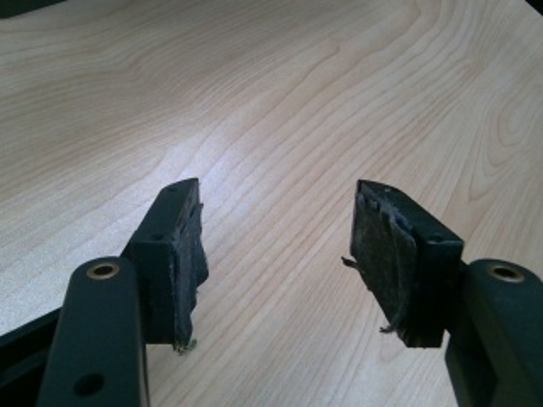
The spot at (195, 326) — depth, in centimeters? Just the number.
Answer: 13.3
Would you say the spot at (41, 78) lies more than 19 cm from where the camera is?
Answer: No
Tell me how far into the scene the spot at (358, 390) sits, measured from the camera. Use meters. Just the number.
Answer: 0.149
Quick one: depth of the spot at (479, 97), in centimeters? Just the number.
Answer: 30.1
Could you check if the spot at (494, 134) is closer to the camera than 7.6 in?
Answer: No
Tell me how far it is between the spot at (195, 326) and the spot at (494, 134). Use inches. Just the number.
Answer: 10.3
